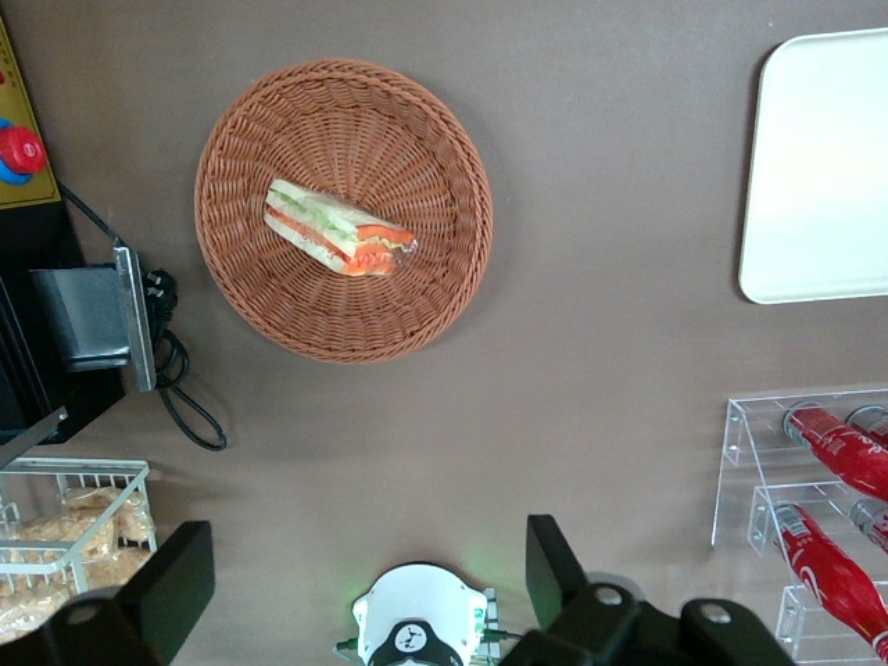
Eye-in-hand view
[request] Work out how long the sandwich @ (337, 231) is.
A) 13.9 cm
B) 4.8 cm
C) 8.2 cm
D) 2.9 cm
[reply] A
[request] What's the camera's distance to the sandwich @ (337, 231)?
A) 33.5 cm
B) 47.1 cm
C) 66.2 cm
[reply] B
